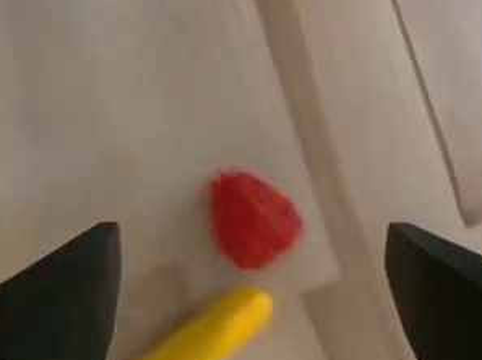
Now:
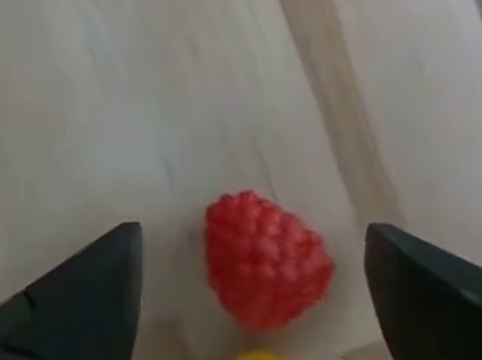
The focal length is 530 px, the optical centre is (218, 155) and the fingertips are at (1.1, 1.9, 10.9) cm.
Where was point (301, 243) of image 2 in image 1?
[280, 208]
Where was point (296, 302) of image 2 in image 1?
[275, 250]
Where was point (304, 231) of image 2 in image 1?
[282, 198]
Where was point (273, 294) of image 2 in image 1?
[258, 243]
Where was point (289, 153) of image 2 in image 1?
[268, 141]
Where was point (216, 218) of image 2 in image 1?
[215, 188]
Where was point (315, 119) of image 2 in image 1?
[288, 117]
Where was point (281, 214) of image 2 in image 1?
[265, 186]
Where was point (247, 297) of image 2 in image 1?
[238, 245]
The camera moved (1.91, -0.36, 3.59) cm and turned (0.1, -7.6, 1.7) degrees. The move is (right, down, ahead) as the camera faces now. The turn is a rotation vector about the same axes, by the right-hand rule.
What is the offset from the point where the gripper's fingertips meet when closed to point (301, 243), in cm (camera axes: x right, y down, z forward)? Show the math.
Match in image 1: (280, 208)
Lens distortion: small
Corrected for the turn = (280, 208) rotated by (-0.1, 7.6, -1.7) degrees = (354, 207)
Disparity in x = 354 - 301 = 53 px
Pixels from centre = 354 - 218 = 136 px
Depth = (focal length * move right - pixels from centre * move ahead) / disparity = (530 * 1.91 - 136 * 3.59) / 53 = (1012.3 - 488.24) / 53 = 524.06 / 53 = 9.9 cm
Right of the camera = (x - centre x) * depth / focal length = (301 - 218) * 9.9 / 530 = 1.6 cm
Down from the camera = (y - centre y) * depth / focal length = (243 - 155) * 9.9 / 530 = 1.6 cm
Offset = (right, down, depth) - fingertips = (1.6, 1.6, 9.9) - (1.1, 1.9, 10.9) = (0.5, -0.3, -1.0) cm
Between the fingers? yes
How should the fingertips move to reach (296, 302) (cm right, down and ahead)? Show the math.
Match in image 1: (275, 250)
Lens distortion: small
Corrected for the turn = (275, 250) rotated by (-0.1, 7.6, -1.7) degrees = (351, 250)
Disparity in x = 351 - 296 = 55 px
Pixels from centre = 351 - 218 = 133 px
Depth = (focal length * move right - pixels from centre * move ahead) / disparity = (530 * 1.91 - 133 * 3.59) / 55 = (1012.3 - 477.47) / 55 = 534.83 / 55 = 9.7 cm
Right of the camera = (x - centre x) * depth / focal length = (296 - 218) * 9.7 / 530 = 1.4 cm
Down from the camera = (y - centre y) * depth / focal length = (302 - 155) * 9.7 / 530 = 2.7 cm
Offset = (right, down, depth) - fingertips = (1.4, 2.7, 9.7) - (1.1, 1.9, 10.9) = (0.3, 0.8, -1.2) cm
Between the fingers? yes
